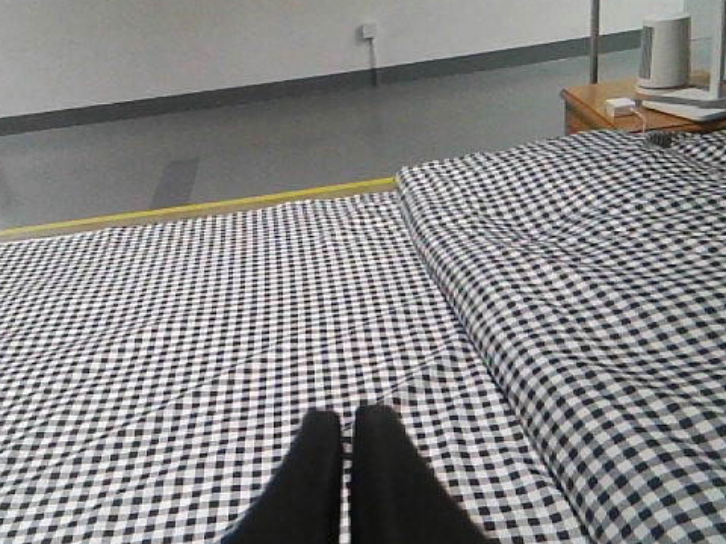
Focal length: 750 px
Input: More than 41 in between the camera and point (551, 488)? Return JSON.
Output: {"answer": false}
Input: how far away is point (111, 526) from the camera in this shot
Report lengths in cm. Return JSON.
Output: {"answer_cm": 76}
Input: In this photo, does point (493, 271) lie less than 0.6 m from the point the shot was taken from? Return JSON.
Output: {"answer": false}
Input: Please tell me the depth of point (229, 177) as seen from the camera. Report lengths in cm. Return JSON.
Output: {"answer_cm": 344}
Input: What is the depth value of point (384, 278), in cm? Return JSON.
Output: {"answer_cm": 119}
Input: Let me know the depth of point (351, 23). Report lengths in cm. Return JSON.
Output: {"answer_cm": 462}
